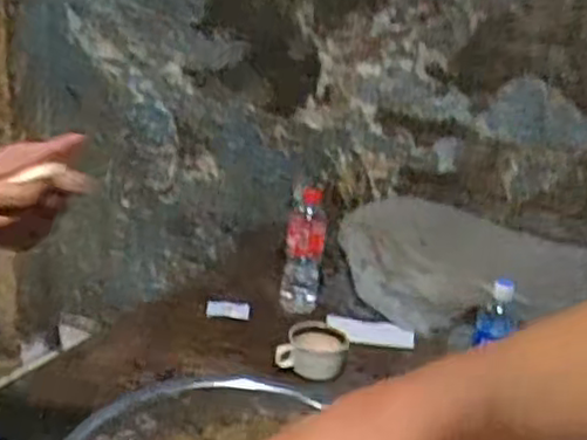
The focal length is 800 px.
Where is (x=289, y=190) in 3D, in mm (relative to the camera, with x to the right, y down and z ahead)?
(-9, -81, 2165)

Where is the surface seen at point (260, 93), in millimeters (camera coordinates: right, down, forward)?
(-83, -326, 2064)

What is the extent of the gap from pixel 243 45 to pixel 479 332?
115.0cm

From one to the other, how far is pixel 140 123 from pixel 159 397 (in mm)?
1469

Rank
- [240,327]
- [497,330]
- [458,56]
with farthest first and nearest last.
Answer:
[458,56] > [240,327] > [497,330]

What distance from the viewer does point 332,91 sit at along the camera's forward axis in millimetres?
1961

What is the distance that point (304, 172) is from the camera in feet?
6.915

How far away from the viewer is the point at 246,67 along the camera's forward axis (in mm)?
2125

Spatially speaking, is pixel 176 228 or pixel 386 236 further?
pixel 176 228

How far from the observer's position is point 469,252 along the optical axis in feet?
5.398

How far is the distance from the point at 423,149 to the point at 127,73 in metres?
0.938

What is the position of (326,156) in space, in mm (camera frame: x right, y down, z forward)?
(84, -162, 2026)

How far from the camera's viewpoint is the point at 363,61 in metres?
1.868

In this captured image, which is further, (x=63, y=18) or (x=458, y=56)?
(x=63, y=18)

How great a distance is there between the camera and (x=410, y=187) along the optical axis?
6.030 ft

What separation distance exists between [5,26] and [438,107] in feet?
4.126

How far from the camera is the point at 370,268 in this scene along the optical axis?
1.460 metres

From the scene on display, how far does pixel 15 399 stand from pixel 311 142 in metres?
1.113

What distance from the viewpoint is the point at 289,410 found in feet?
3.190

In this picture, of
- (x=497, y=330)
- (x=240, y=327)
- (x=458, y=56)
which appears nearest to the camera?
(x=497, y=330)

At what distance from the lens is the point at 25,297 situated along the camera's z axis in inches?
103.55

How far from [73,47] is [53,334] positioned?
912mm

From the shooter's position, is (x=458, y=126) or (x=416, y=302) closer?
(x=416, y=302)
